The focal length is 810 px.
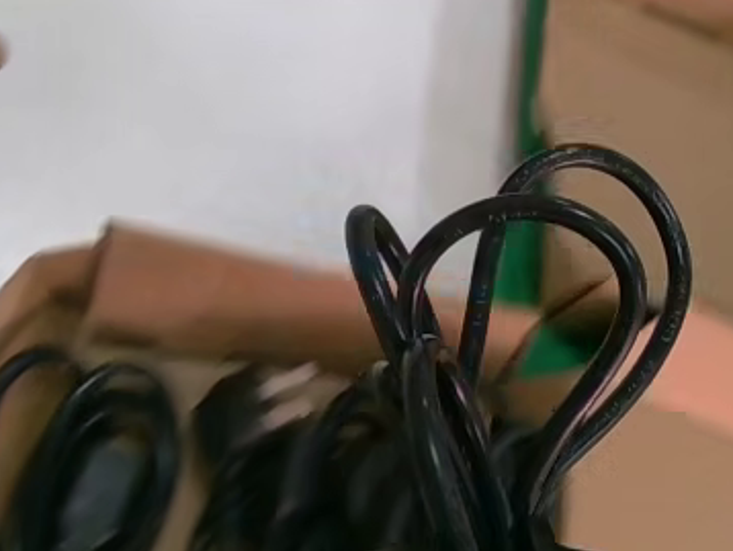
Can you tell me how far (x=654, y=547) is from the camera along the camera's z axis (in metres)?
0.338

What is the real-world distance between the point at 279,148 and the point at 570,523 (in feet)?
0.697

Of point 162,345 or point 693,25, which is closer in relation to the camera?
point 162,345

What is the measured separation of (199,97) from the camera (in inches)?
15.04

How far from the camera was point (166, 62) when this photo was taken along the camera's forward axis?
383 mm

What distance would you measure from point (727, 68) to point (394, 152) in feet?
0.823

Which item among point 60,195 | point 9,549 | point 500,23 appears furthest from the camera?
point 500,23

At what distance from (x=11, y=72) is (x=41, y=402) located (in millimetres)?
151

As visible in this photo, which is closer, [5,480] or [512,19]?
[5,480]

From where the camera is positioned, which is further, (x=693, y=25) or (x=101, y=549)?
(x=693, y=25)

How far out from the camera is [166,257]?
29.4 centimetres

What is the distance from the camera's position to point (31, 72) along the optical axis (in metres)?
0.362

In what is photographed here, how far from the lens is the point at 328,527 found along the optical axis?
0.967 feet

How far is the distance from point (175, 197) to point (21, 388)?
108mm

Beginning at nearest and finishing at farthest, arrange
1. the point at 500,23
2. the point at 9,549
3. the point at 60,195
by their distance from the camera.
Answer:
1. the point at 9,549
2. the point at 60,195
3. the point at 500,23

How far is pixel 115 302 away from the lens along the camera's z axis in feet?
1.006

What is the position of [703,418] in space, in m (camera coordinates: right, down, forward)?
(0.163, 0.069, 0.377)

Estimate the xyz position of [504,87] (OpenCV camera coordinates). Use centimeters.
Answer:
(7.7, -10.5, 44.1)

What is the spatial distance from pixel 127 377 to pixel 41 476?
0.149ft

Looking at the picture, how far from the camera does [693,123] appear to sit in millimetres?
473

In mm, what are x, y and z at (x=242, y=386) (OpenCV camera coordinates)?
(-48, 43, 322)

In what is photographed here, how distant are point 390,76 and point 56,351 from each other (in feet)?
0.712

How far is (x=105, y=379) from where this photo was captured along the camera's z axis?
310 millimetres
